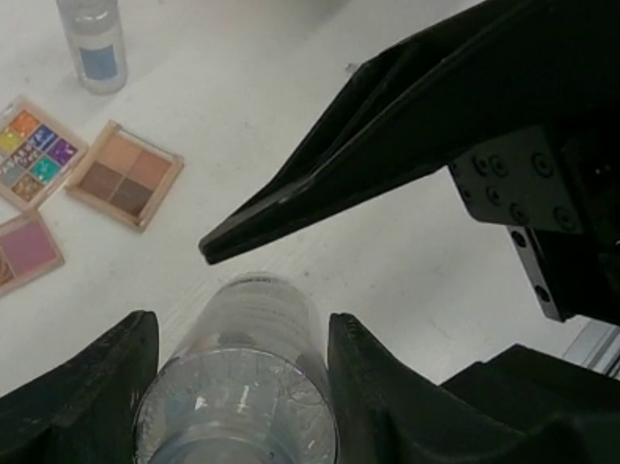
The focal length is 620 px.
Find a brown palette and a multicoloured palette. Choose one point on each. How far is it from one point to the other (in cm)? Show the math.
Brown palette: at (125, 176), depth ≈ 47.1 cm
Multicoloured palette: at (24, 153), depth ≈ 46.5 cm
Offset across the image ≈ 7.8 cm
Depth offset = 47.1 − 46.5 = 0.6 cm
Distance = √(offset across the image² + depth offset²) = √(7.8² + 0.6²) = 7.8 cm
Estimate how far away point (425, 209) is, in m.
0.497
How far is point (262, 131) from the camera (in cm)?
50.1
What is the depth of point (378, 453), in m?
0.076
